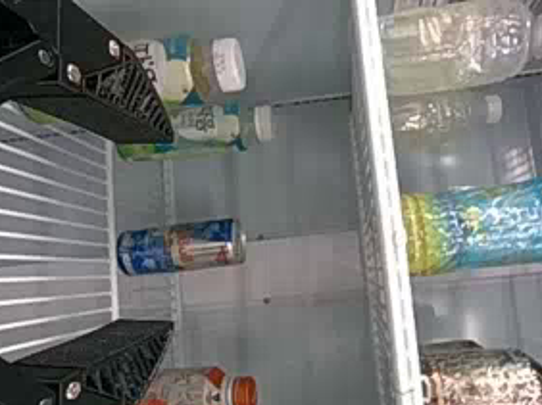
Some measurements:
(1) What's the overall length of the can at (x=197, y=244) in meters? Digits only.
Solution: 0.135
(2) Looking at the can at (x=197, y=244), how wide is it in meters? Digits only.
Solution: 0.050
